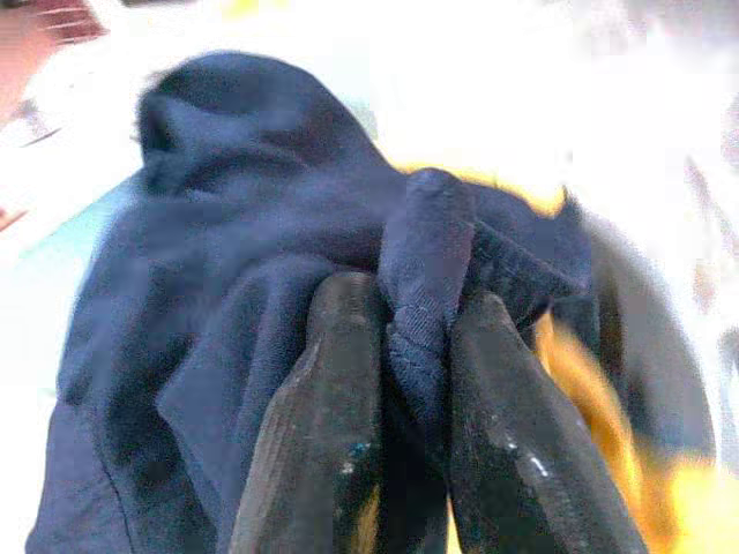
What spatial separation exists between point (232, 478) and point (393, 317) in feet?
0.144

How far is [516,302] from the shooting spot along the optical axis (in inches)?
4.66

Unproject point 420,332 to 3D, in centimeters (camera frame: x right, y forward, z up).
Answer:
(0.8, 7.4, -0.9)

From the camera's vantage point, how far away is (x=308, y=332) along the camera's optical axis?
78 millimetres

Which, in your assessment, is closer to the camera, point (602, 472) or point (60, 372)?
point (602, 472)

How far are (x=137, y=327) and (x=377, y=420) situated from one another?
4.22 inches

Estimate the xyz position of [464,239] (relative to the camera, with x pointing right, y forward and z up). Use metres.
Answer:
(0.017, 0.086, 0.007)

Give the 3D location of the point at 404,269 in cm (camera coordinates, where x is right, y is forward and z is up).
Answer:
(0.6, 8.1, 0.1)

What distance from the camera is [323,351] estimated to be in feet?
0.221

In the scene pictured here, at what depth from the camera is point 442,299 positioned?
7.6 cm

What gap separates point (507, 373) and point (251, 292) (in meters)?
0.060

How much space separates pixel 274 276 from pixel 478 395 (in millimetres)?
53

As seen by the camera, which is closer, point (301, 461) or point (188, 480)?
point (301, 461)

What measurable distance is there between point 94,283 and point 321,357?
152 mm

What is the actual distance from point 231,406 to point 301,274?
0.033 m

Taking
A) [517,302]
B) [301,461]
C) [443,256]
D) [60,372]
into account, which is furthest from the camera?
[60,372]

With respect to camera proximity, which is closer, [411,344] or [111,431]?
[411,344]

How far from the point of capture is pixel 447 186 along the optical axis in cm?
9.4

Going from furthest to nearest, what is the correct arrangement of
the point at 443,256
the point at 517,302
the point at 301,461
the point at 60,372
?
the point at 60,372 → the point at 517,302 → the point at 443,256 → the point at 301,461

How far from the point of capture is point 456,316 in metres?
0.078

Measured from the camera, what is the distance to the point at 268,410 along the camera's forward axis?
6.5 cm

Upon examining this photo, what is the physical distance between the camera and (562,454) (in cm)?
5.5

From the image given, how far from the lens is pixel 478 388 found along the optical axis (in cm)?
6.3
